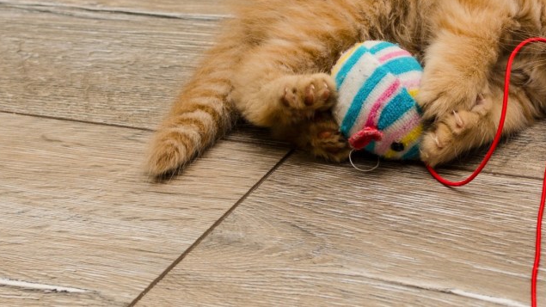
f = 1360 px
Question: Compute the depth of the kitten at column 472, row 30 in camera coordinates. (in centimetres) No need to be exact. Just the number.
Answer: 61

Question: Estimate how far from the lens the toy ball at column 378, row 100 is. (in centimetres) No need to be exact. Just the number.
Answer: 57

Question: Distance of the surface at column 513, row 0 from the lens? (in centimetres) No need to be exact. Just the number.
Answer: 63

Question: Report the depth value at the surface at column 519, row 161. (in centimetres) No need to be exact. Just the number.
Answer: 59

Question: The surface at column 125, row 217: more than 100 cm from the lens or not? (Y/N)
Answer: N

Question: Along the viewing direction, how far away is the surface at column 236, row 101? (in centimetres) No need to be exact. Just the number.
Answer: 60

